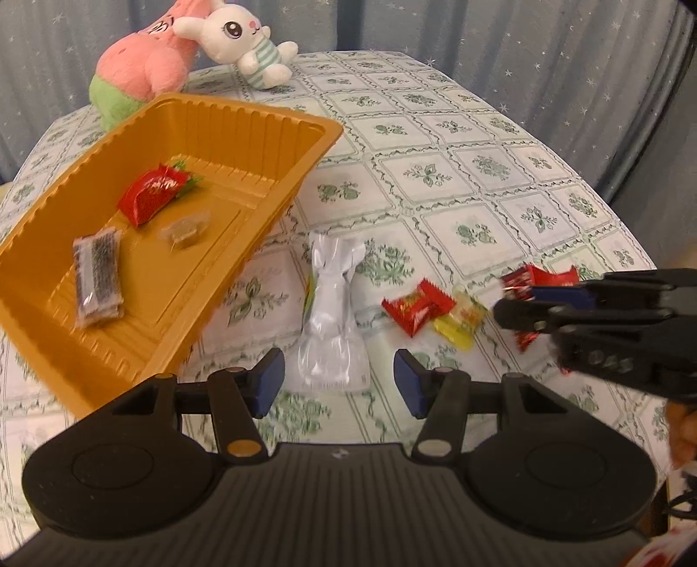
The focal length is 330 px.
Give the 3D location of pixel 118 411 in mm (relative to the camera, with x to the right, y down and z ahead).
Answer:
(-58, 35, 65)

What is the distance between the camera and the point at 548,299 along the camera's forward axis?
0.565 ft

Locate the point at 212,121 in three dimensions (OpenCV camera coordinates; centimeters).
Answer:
(-12.4, -15.0, 27.3)

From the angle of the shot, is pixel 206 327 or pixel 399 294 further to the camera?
pixel 399 294

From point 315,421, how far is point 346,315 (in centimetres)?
6.8

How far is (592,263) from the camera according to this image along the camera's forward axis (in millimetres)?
270

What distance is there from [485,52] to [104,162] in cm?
87.9

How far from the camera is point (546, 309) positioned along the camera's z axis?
15.4 centimetres

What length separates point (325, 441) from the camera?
0.567 ft

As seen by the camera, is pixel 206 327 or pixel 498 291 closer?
pixel 206 327

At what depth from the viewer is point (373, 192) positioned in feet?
0.97

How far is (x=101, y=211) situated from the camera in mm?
242

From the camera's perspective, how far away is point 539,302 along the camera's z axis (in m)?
0.16

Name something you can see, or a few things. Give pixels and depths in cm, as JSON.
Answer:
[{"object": "orange tray", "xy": [244, 131], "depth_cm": 27.1}, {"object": "counter", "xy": [479, 196], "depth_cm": 31.1}, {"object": "silver packet", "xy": [333, 314], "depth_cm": 19.8}, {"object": "dark bar", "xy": [98, 273], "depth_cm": 19.8}, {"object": "brown sweet", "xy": [185, 229], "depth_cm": 23.7}, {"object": "red candy", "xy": [153, 194], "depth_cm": 24.3}]

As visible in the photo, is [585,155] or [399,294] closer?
[399,294]

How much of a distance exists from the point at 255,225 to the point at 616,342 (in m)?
0.19

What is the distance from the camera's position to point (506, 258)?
26.4 cm

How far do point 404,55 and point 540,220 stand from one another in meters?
0.53
